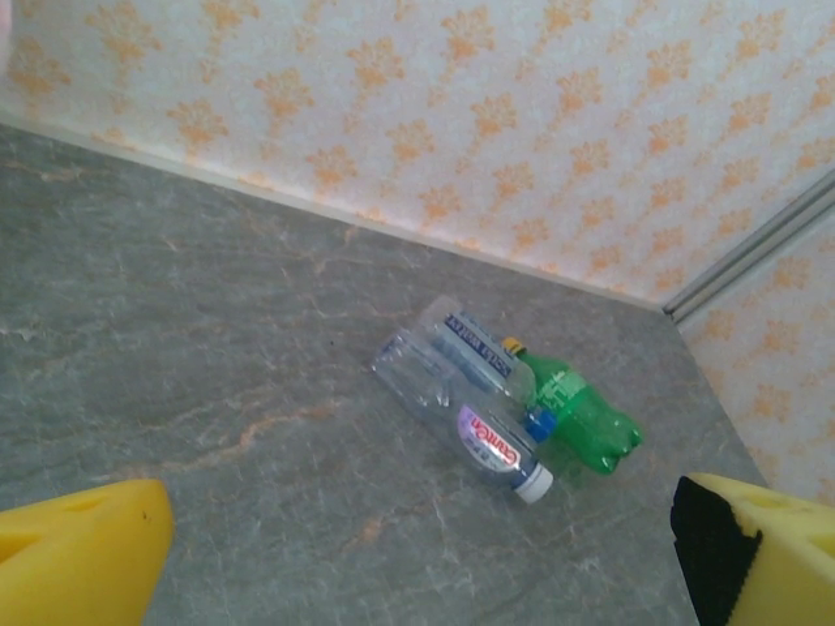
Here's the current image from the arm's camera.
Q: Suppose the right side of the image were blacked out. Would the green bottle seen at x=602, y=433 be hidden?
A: yes
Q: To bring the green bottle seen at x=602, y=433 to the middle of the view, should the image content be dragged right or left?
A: left
